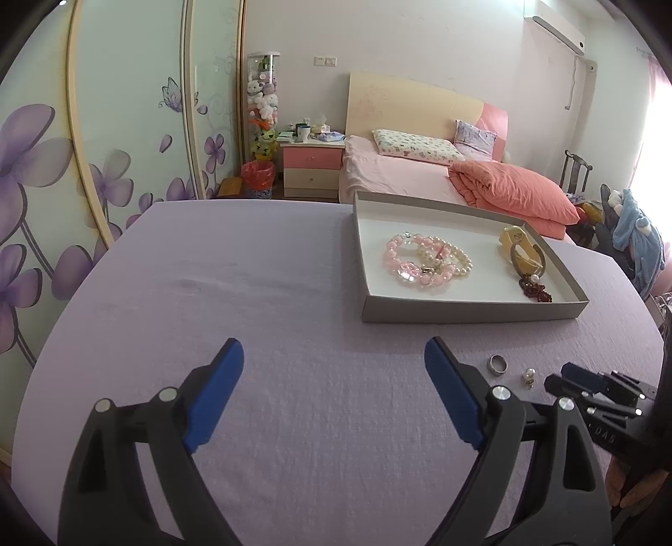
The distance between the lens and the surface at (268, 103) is 62.7 inches.
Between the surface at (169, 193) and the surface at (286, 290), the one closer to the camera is the surface at (286, 290).
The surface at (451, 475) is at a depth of 5.1 inches.
